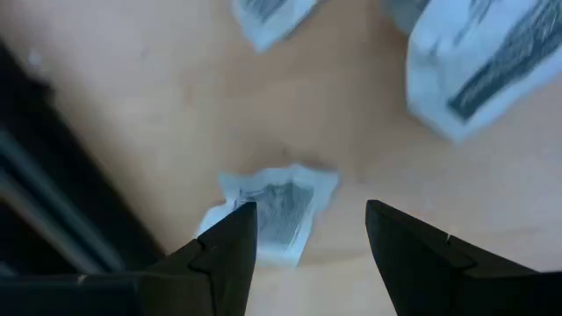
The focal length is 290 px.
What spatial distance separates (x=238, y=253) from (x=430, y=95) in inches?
2.74

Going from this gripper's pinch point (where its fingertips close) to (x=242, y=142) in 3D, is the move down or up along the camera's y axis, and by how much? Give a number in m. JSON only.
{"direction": "up", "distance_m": 0.026}

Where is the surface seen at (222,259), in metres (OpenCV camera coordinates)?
(-0.014, 0.023, 0.066)

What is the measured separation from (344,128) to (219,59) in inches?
1.96

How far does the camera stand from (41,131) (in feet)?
0.323

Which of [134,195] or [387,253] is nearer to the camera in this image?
[387,253]

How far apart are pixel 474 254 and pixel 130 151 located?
11.9cm

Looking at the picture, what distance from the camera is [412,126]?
0.102m

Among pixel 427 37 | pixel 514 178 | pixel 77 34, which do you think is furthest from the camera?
pixel 514 178

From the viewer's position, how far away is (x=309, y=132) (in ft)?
0.347

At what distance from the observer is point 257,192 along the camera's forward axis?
12.0 cm

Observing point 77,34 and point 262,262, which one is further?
point 262,262

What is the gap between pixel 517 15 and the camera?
6.8cm

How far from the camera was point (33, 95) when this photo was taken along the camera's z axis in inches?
3.81

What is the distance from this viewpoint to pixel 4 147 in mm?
95

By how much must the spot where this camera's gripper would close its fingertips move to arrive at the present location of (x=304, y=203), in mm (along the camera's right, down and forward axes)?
(-1, -1, 12)

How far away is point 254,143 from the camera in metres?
0.109

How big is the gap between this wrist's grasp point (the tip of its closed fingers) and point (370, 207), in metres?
0.023

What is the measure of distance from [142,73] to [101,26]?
0.69 inches

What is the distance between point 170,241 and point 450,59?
0.456ft

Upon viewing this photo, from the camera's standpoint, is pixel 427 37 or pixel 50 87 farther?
pixel 50 87

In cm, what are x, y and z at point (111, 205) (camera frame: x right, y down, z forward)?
(-7.2, 1.9, 11.9)

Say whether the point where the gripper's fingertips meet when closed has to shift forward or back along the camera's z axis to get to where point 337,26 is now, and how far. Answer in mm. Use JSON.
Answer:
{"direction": "back", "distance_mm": 24}

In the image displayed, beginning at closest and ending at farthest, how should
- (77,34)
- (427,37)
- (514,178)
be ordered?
1. (427,37)
2. (77,34)
3. (514,178)

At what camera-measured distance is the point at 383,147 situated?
10.7 centimetres

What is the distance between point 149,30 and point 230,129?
4.1 centimetres

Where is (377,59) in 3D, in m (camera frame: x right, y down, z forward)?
(0.030, -0.032, 0.090)
